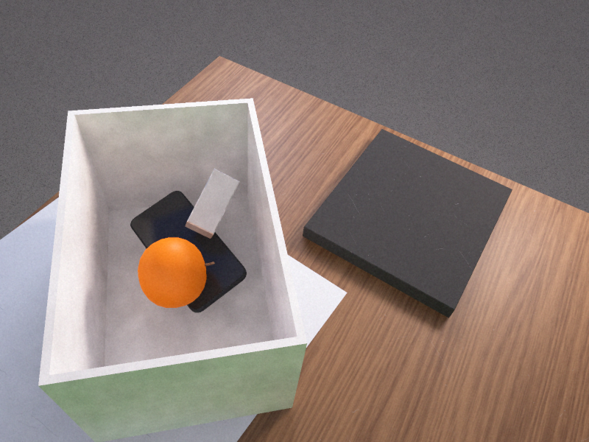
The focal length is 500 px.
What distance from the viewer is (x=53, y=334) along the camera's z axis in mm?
383

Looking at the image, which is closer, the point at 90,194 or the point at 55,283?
the point at 55,283

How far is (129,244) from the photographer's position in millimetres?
634

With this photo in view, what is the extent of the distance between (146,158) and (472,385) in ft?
1.520

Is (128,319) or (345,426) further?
(128,319)

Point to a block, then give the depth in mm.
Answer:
[212, 203], 546 mm

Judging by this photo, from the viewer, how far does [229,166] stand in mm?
640

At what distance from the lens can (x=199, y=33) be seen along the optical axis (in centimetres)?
251.9

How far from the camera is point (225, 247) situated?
0.561 m

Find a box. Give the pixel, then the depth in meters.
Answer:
(410, 219), 0.667 meters

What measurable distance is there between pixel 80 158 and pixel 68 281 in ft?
0.514

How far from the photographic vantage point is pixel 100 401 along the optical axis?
1.338 feet

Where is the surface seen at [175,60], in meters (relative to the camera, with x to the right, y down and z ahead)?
(-0.570, -0.771, 2.374)

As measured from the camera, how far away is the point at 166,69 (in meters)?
2.325

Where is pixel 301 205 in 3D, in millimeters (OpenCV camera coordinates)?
(10, -22, 698)

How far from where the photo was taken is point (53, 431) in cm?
49.8

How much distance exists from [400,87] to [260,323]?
2.024 meters

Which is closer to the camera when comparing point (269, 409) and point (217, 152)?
point (269, 409)

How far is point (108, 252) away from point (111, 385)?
271 mm
